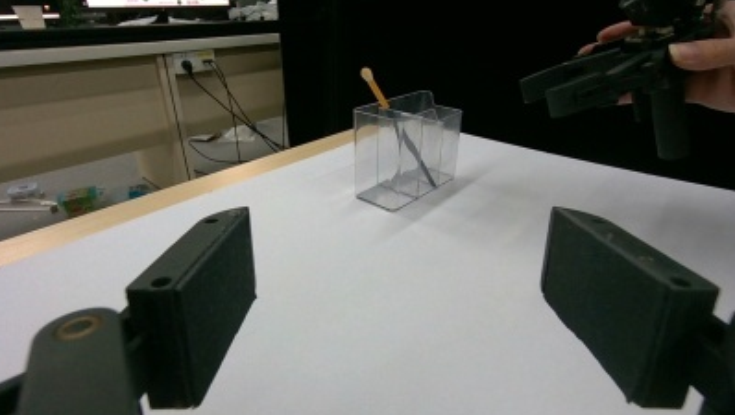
depth from camera for pixel (608, 91)
Round it. Answer in a sentence.
Answer: As far as I can tell, pixel (608, 91) is 12 inches from the camera.
Could you estimate how far pixel (473, 152) is from the camera? Round it. Answer in a sentence.
Answer: The camera sees pixel (473, 152) at a depth of 23 inches.
distance camera pixel (154, 124)
Round it. Answer in a sentence.
Answer: The camera depth at pixel (154, 124) is 60 inches.
Give the depth of pixel (440, 371) relative to the camera. Round it. Answer in a sentence.
Answer: Measured from the camera, pixel (440, 371) is 10 inches away.
Estimate depth: pixel (21, 238). Round it. Answer in a sentence.
Answer: The depth of pixel (21, 238) is 16 inches.
What's the spatial distance between pixel (154, 124) and pixel (650, 26)? Round it. Answer in a sentence.
Answer: The distance separating pixel (154, 124) and pixel (650, 26) is roughly 63 inches.
